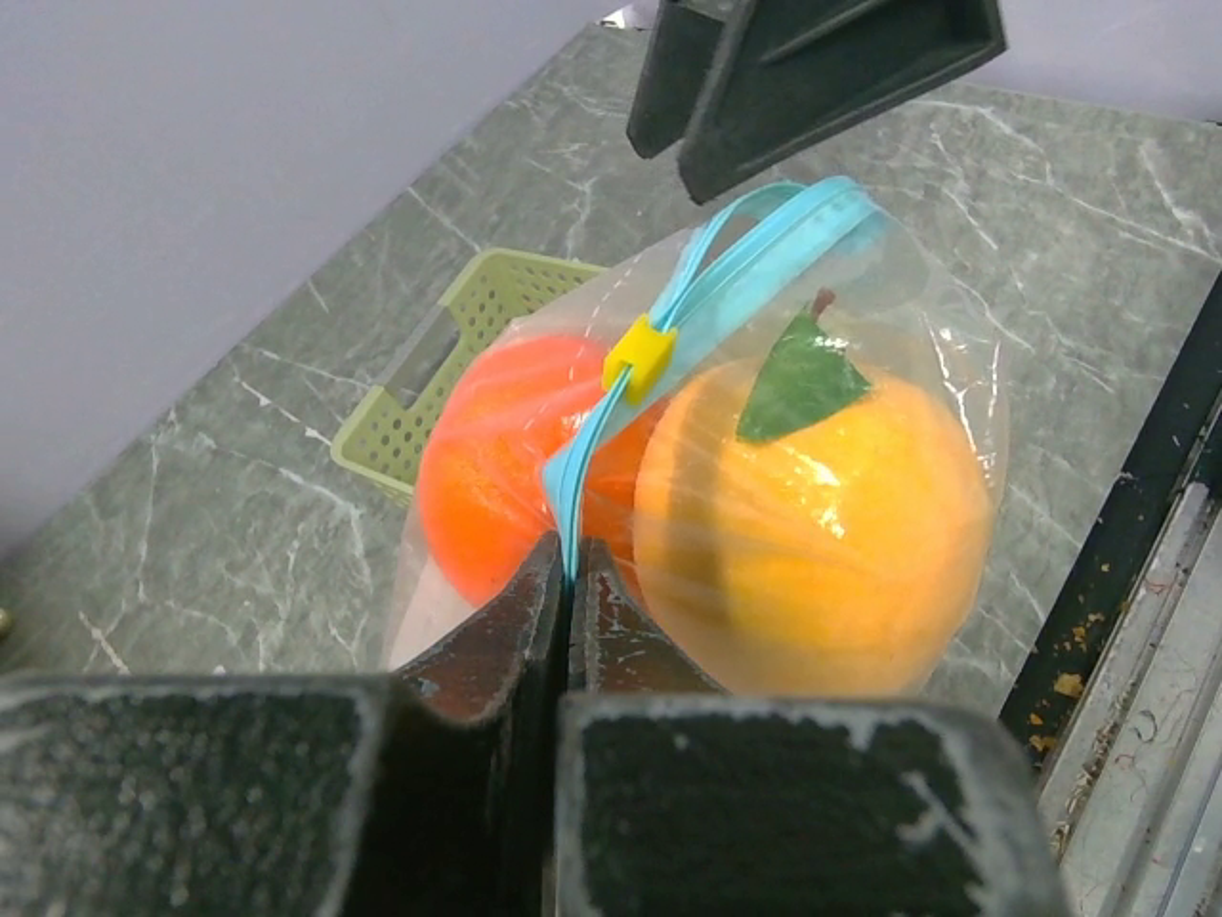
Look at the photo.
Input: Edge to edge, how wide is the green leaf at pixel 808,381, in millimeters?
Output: 17 mm
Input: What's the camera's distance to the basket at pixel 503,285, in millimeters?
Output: 594 mm
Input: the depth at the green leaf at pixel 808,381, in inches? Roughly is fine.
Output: 6 in
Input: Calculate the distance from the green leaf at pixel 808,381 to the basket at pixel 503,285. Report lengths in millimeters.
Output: 477 mm
